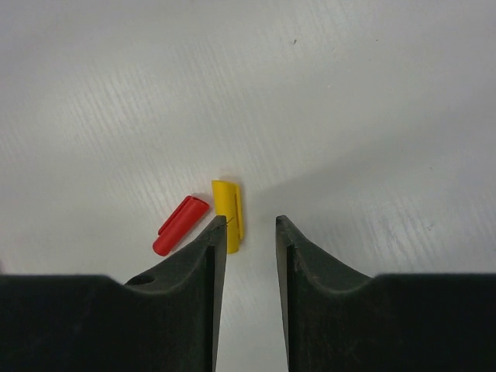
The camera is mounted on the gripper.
Looking at this image, would you say the red cap located at (191, 209) sits more than 2 cm from the gripper's fingertips in a direct line?
A) No
B) Yes
B
For the gripper to line itself up with the yellow cap located at (226, 191), does it need to move left or right?
A) right
B) left
B
